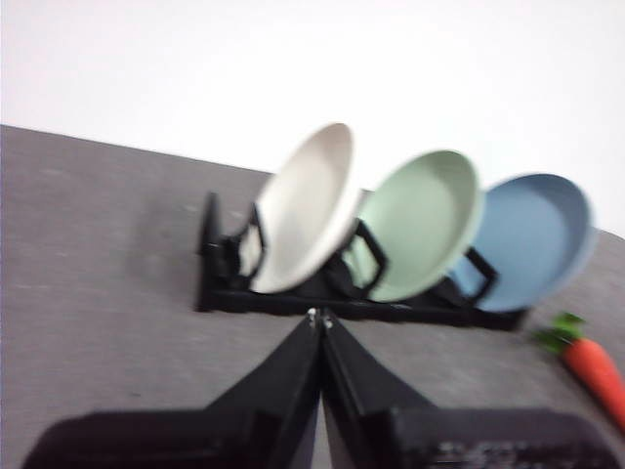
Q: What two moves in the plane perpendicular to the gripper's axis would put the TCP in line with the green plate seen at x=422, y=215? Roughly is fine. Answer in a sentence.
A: The gripper should go 13 cm right and 9 cm down.
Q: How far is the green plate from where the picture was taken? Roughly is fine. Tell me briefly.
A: 54 cm from the camera.
